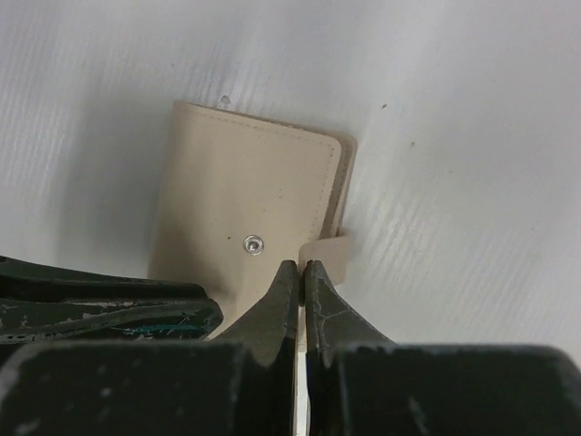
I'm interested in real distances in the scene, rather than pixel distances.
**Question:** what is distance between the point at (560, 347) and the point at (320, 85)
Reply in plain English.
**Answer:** I get 165 mm.

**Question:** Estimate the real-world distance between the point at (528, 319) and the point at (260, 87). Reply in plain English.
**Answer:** My estimate is 163 mm.

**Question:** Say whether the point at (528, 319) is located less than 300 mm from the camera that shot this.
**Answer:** yep

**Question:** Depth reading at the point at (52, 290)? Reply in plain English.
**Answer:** 133 mm.

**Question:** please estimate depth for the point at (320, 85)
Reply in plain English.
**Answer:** It's roughly 177 mm from the lens.

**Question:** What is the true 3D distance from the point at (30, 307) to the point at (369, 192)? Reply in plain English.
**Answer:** About 132 mm apart.

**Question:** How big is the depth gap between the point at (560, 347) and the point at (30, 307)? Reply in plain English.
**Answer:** That's about 68 mm.

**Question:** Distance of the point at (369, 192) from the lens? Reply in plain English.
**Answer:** Depth: 182 mm.

